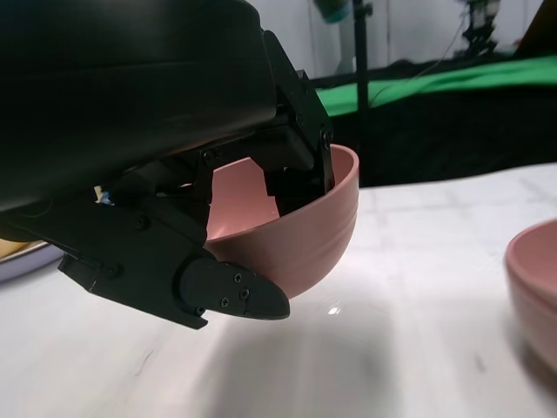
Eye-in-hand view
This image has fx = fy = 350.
Question: How far is the bowl near x=313, y=226 to the spot at x=368, y=290? In inches, please. No need to be exact. Answer in a sentence.
Answer: A string stretched from the bowl near x=313, y=226 to the spot at x=368, y=290 would measure 6 in.

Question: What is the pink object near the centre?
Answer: It is a pink bowl.

Question: How far is the spot at x=110, y=372 from me, looking through this camera? In inches, please. No need to be exact. Answer in a sentence.
Answer: The picture puts the spot at x=110, y=372 at a depth of 9 in.

Question: How far into the scene is the bowl near x=313, y=226, counting from the camera? In inches, please. No need to be exact. Answer in a sentence.
Answer: Looking through the camera, the bowl near x=313, y=226 is about 5 in away.

Question: Quick one: depth of the spot at x=506, y=235? In inches, please. No need to be exact. Answer in a sentence.
Answer: Measured from the camera, the spot at x=506, y=235 is 13 in away.

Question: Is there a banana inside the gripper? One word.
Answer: No

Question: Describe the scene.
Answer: A black robotic gripper is at the rim of a tilted pink bowl above a white surface. Part of another pink object shows at the right edge, and part of a plate-like item shows at the left. Behind the table are a dark area, a strip of green material and some blurry equipment.

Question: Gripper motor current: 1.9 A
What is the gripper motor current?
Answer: The gripper motor current is 1.9 A.

